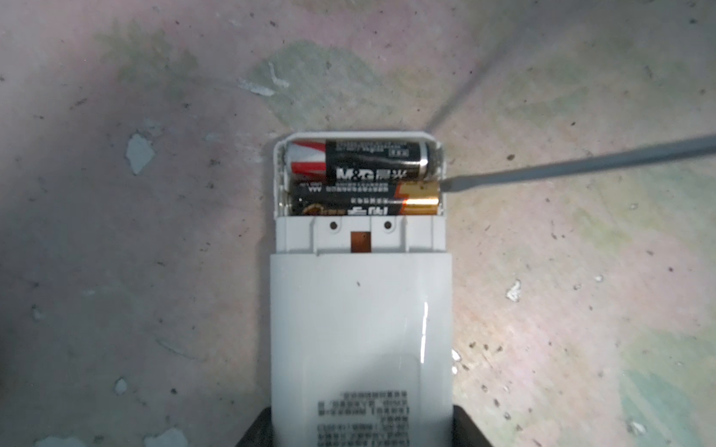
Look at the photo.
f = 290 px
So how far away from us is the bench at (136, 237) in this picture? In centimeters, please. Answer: 9.8
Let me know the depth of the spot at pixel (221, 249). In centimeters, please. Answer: 9.9
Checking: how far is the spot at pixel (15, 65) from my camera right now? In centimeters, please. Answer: 10.4
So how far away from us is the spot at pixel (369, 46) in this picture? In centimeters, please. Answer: 10.9
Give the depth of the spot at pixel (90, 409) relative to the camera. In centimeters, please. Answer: 9.1
